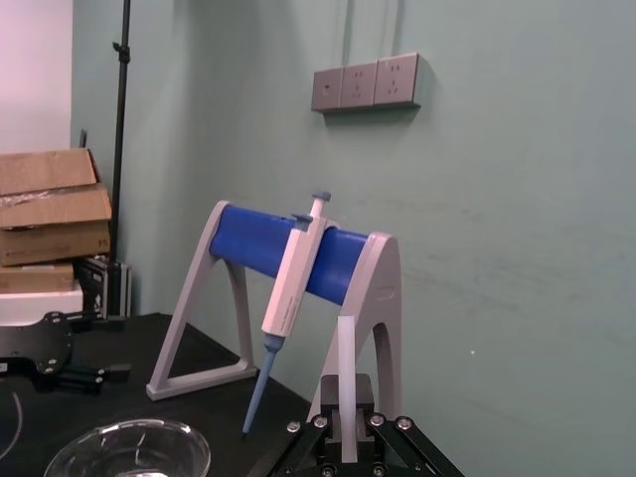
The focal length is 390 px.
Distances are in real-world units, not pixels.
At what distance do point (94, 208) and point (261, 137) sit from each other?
3.270ft

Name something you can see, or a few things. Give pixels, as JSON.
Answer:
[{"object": "rod", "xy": [347, 372]}]

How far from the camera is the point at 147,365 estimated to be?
0.614 metres

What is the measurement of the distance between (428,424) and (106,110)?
1949mm

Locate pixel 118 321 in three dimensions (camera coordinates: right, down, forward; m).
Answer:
(-0.232, 0.088, 0.444)

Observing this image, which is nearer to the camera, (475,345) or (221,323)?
(475,345)

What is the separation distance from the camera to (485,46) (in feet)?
2.168

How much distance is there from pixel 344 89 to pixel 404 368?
0.587 meters

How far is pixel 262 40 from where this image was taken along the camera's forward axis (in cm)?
105.7

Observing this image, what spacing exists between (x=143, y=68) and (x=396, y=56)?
49.03 inches

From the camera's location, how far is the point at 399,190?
0.777m

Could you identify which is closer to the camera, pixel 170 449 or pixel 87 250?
pixel 170 449

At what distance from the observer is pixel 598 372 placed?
1.833 feet

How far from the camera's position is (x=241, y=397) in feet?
1.824

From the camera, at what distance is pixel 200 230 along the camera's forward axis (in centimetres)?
129.0

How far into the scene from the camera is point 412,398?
0.765 m

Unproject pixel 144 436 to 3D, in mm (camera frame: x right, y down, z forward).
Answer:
(-129, 140, 283)
